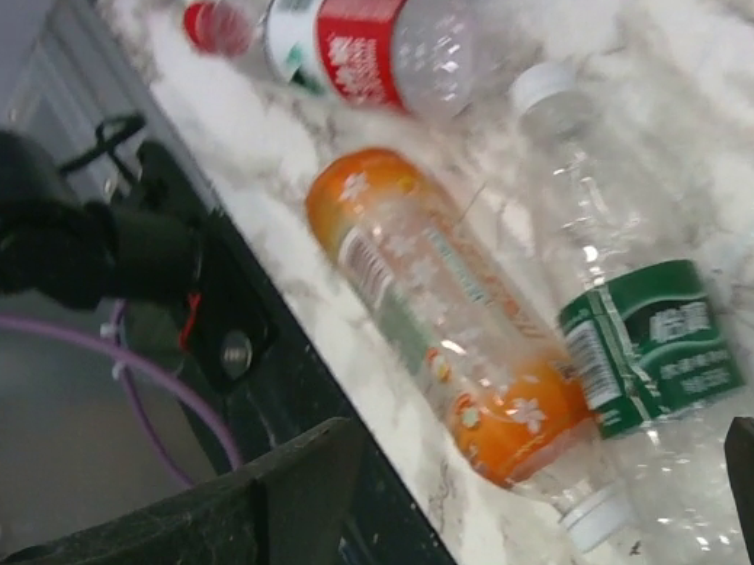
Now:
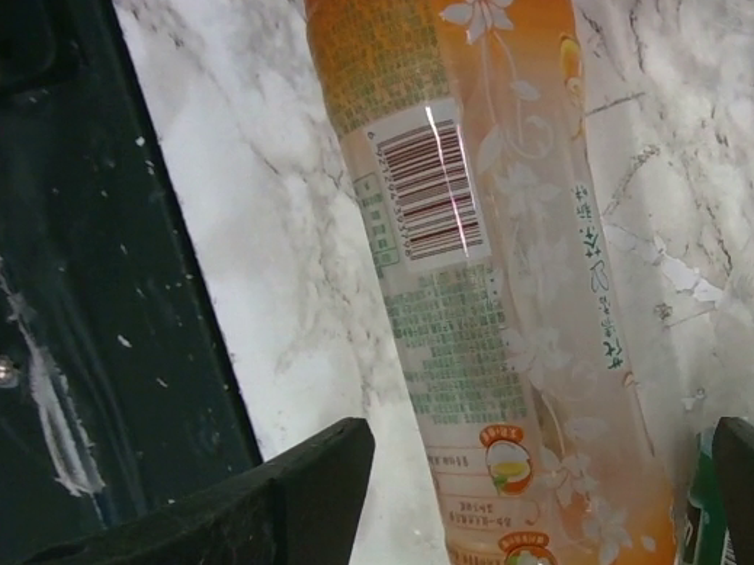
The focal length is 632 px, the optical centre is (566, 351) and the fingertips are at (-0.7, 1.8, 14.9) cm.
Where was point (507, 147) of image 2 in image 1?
[385, 232]
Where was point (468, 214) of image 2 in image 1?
[382, 266]
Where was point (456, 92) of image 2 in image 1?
[357, 223]
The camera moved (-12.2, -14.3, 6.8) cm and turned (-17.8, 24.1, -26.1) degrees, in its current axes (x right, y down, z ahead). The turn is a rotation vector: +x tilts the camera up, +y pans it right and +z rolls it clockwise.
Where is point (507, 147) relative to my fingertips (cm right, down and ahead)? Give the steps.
Same point in image 1: (385, 232)
Lens distortion: small
With the camera's turn undone = (385, 232) rotated by (17.8, -24.1, 26.1) degrees = (149, -227)
Disparity in y = -227 - 147 = -374 px
Pixels from centre = -227 - 351 = -578 px
Depth = (focal length × move down - pixels from centre × move ahead) / disparity = (632 × (-14.3) - (-578) × 6.8) / (-374) = (-9037.6 - (-3930.4)) / (-374) = -5107.2 / (-374) = 13.7 cm
Right of the camera = (x - centre x) × depth / focal length = (507 - 566) × 13.7 / 632 = -1.3 cm
Down from the camera = (y - centre y) × depth / focal length = (147 - 351) × 13.7 / 632 = -4.4 cm
From the fingertips = (right, down, depth) - fingertips = (-1.3, -4.4, 13.7) - (-0.7, 1.8, 14.9) = (-0.6, -6.2, -1.2) cm
Would the fingertips close on that exact spot? no
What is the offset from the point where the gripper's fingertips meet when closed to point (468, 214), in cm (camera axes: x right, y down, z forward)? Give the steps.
Same point in image 1: (382, 266)
Lens distortion: small
With the camera's turn undone = (382, 266) rotated by (17.8, -24.1, 26.1) degrees = (128, -181)
Disparity in y = -181 - 214 = -395 px
Pixels from centre = -181 - 351 = -532 px
Depth = (focal length × move down - pixels from centre × move ahead) / disparity = (632 × (-14.3) - (-532) × 6.8) / (-395) = (-9037.6 - (-3617.6)) / (-395) = -5420 / (-395) = 13.7 cm
Right of the camera = (x - centre x) × depth / focal length = (468 - 566) × 13.7 / 632 = -2.1 cm
Down from the camera = (y - centre y) × depth / focal length = (214 - 351) × 13.7 / 632 = -3.0 cm
From the fingertips = (right, down, depth) - fingertips = (-2.1, -3.0, 13.7) - (-0.7, 1.8, 14.9) = (-1.4, -4.8, -1.2) cm
Would the fingertips close on that exact spot? no
